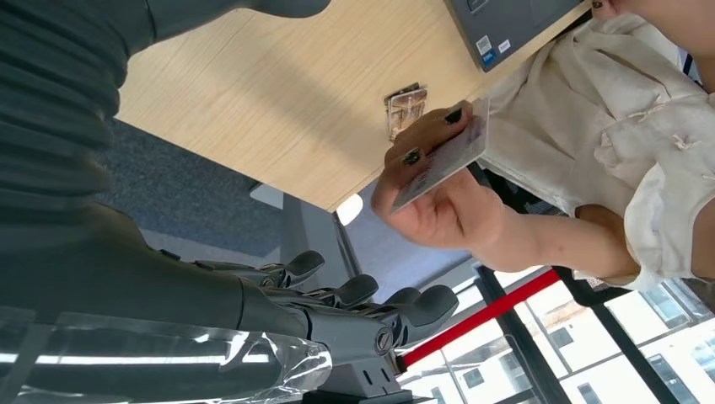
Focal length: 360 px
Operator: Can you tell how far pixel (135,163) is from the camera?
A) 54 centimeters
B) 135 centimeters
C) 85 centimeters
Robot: B
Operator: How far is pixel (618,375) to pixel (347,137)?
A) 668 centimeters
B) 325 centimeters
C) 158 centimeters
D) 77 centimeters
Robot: B
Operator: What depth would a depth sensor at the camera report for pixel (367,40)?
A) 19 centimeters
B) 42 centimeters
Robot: B
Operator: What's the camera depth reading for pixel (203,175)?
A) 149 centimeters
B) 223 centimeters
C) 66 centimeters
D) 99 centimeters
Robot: A
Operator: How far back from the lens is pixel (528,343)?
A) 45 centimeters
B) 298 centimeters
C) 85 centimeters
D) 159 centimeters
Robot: B
